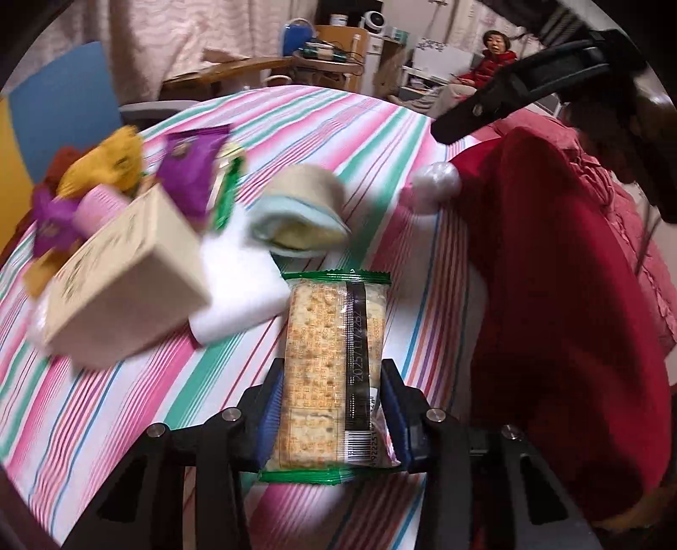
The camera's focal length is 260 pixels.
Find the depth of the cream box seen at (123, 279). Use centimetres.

I'd estimate 9.3 cm.

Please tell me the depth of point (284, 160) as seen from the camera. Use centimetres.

25.2 cm.

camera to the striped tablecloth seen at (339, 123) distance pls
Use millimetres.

Roughly 333 mm from the viewpoint.

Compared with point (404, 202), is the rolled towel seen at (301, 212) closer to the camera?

yes

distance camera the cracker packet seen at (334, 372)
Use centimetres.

The camera is 10.9 cm from the cracker packet seen at (334, 372).

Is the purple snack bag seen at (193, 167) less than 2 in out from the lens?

no

